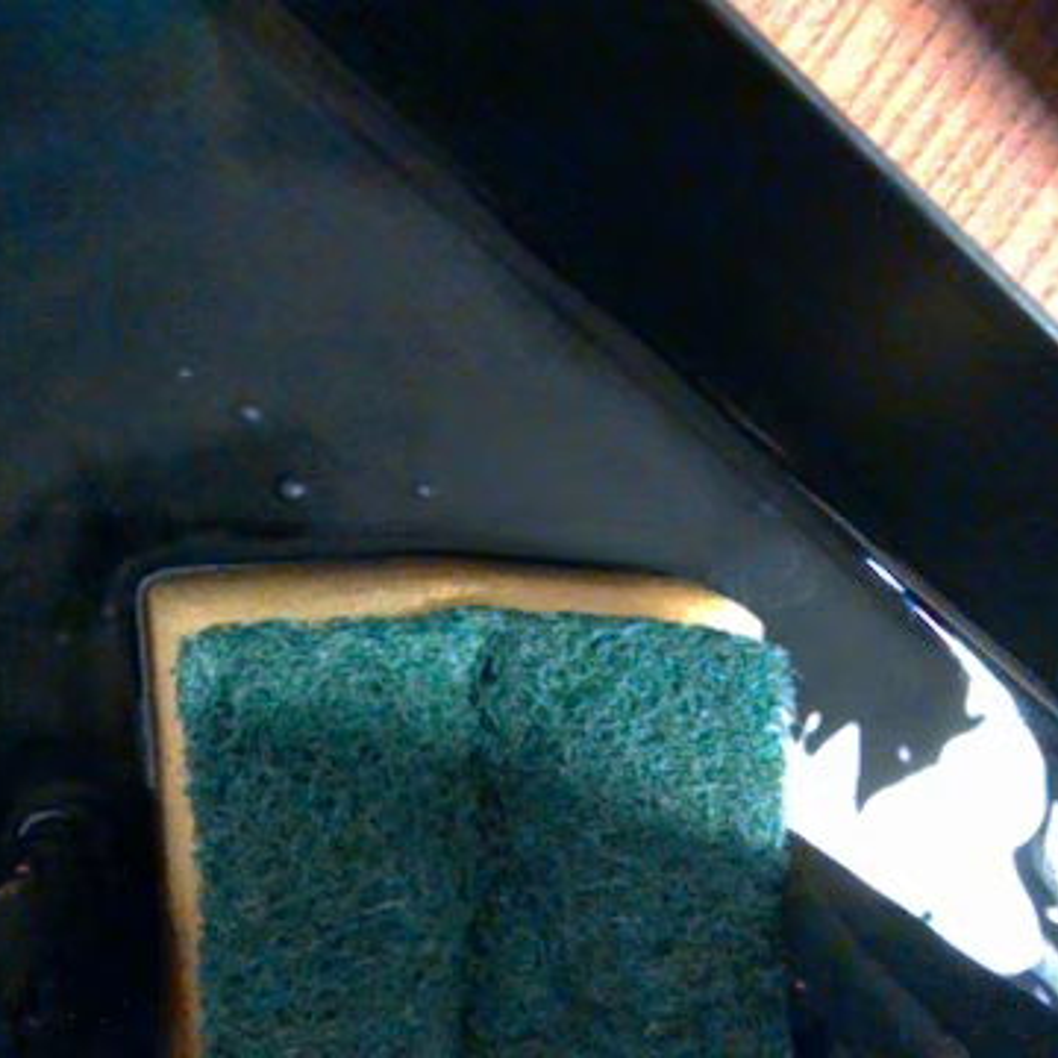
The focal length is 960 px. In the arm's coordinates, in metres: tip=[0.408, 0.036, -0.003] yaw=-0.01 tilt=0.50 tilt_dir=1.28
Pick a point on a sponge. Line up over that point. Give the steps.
Sponge: at (468, 780)
Spot straight below the gripper: (402, 868)
Gap right in the picture ≈ 0.002 m
Gap up in the picture ≈ 0.013 m
Picture right, in the arm's axes = (cos(yaw), sin(yaw)) = (cos(-0.01), sin(-0.01)) = (1.000, -0.010)
Picture up, in the arm's axes = (-sin(yaw), cos(yaw)) = (0.010, 1.000)
Move = gap right · picture right + gap up · picture up = 0.002 · (1.000, -0.010) + 0.013 · (0.010, 1.000) = (0.002, 0.013) m
Goal = tip + move = (0.408, 0.036) + (0.002, 0.013) = (0.410, 0.049) m
Length of the move = √(0.002² + 0.013²) = 0.013 m
Lined up before the move (within 0.02 m)? 0.013 < 0.02, so yes
